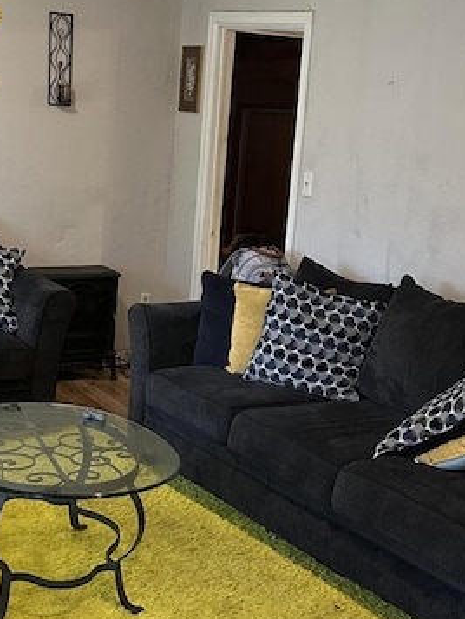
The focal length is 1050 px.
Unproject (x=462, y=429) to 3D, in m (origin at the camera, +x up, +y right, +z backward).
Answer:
(-0.39, 0.74, -3.39)

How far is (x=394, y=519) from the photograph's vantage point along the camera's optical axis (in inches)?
124

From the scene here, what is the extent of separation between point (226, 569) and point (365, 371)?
1.07 meters

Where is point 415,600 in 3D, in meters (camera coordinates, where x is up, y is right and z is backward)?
(-0.89, 0.56, -3.19)

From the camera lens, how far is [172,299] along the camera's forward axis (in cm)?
621

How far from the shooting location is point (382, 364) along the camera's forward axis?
4146 millimetres

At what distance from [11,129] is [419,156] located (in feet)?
7.43

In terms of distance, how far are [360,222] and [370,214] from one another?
0.26 ft

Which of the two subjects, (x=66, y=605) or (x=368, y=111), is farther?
(x=368, y=111)

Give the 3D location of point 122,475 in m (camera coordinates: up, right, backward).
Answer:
(-0.50, -0.33, -3.11)

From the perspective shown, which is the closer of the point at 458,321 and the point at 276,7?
the point at 458,321

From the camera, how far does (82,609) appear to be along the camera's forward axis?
3.18 meters

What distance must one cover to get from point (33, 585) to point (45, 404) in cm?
71

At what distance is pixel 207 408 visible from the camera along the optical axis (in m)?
4.02

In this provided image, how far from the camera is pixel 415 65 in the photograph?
460 centimetres

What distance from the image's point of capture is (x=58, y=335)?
473cm

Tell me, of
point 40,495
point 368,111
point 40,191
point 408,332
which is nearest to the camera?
point 40,495

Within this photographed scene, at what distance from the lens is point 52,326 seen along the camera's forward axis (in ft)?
15.4

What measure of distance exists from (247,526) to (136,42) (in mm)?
3125

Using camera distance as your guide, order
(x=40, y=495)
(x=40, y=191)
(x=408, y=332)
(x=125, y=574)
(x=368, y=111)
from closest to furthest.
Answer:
(x=40, y=495)
(x=125, y=574)
(x=408, y=332)
(x=368, y=111)
(x=40, y=191)

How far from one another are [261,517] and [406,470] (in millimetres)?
758

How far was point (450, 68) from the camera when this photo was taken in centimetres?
444
